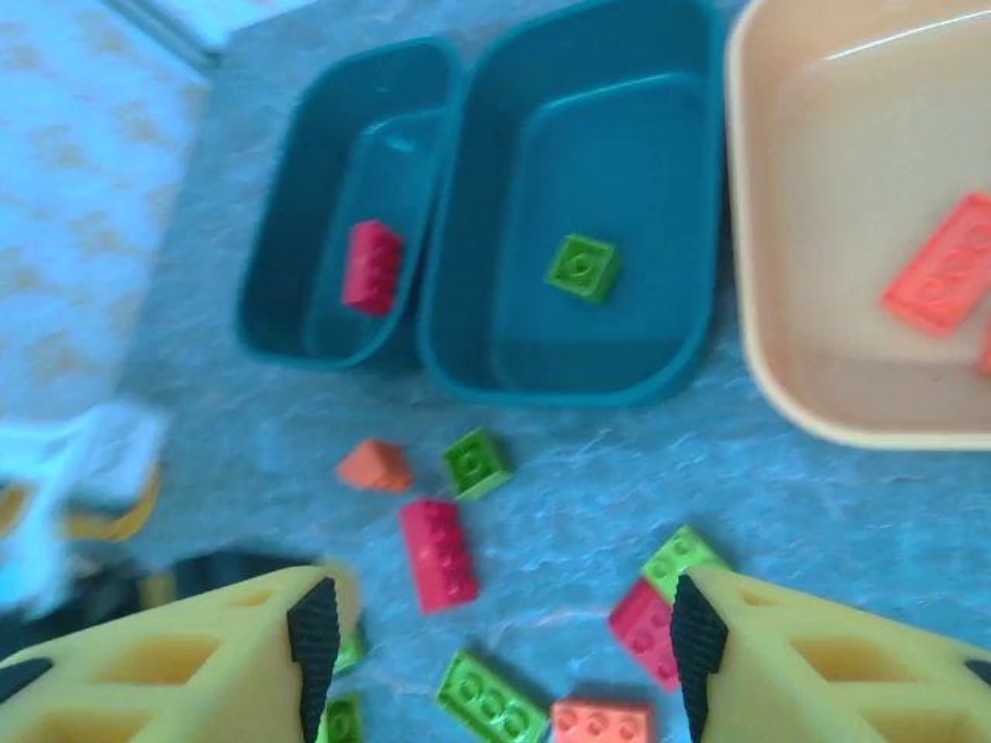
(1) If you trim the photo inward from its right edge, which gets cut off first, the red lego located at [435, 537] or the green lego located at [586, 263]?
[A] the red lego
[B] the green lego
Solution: B
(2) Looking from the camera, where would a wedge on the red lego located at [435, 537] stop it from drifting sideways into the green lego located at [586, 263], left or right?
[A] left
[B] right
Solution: B
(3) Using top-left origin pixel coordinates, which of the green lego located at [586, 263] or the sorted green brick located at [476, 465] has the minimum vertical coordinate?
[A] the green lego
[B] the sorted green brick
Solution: A
